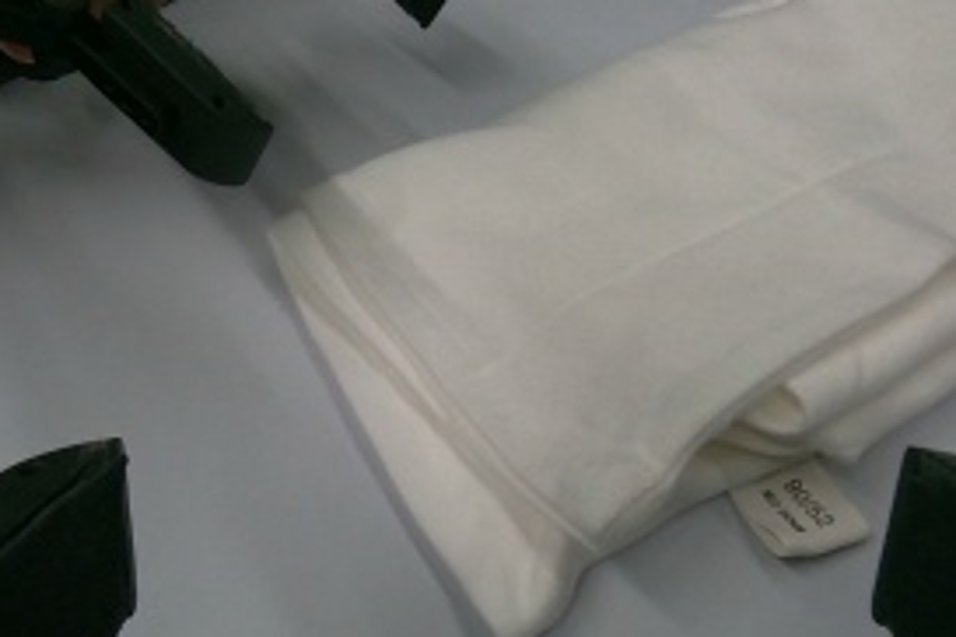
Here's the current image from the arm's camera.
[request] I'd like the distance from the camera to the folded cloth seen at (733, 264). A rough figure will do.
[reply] about 17 centimeters
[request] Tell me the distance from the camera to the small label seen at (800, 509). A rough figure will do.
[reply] about 16 centimeters
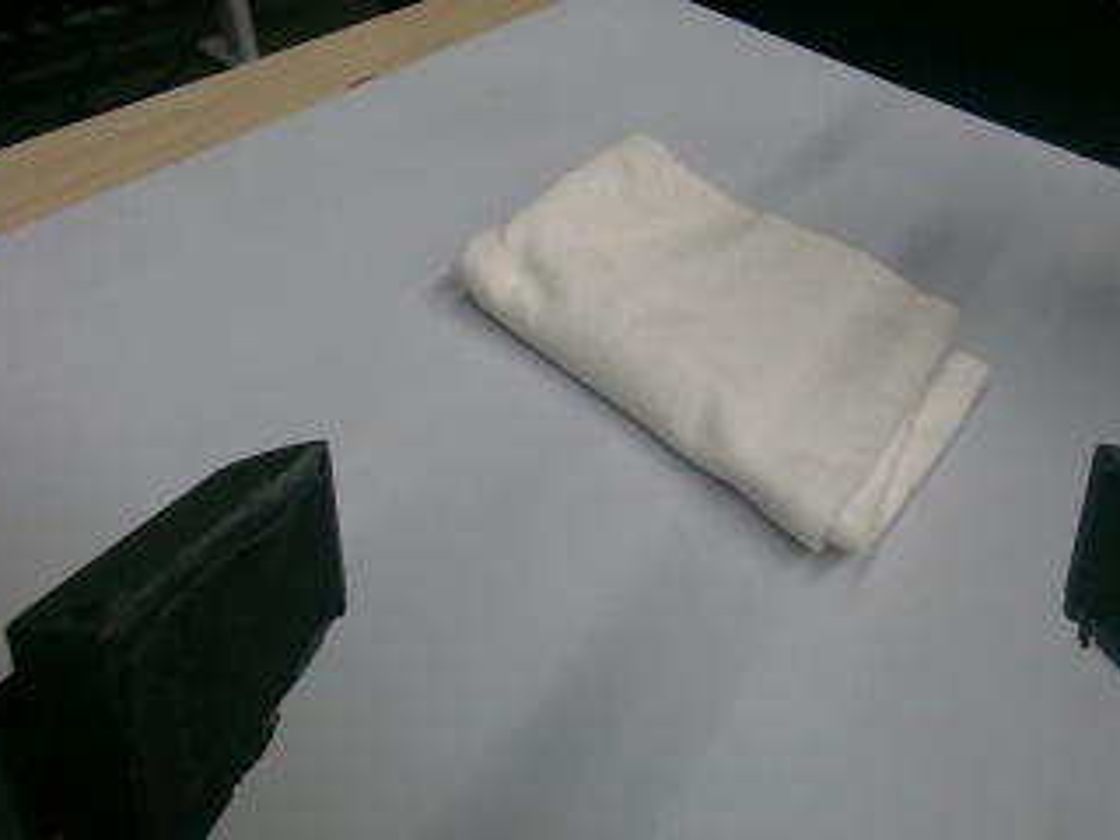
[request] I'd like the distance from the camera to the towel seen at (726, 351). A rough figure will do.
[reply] about 30 centimeters
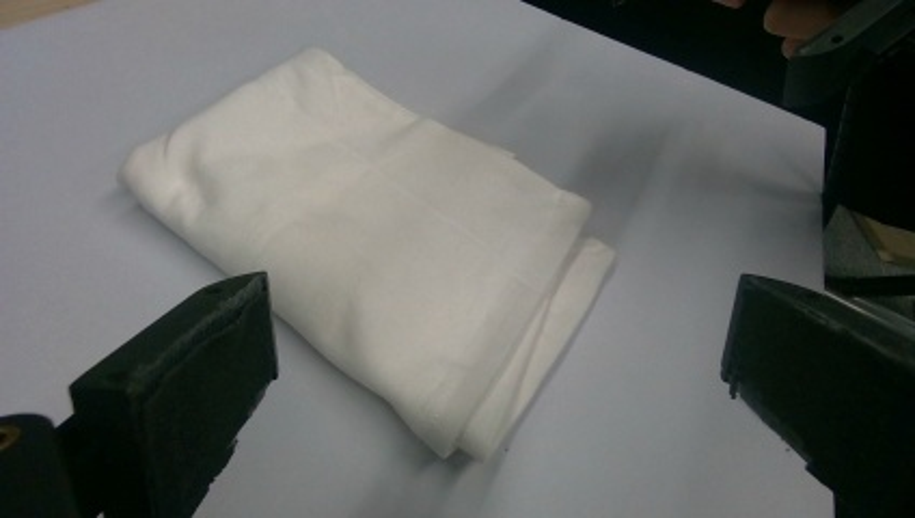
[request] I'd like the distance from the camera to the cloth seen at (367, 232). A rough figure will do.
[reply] about 21 centimeters
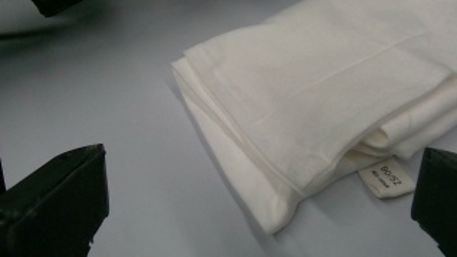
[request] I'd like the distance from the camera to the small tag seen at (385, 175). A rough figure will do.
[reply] about 16 centimeters
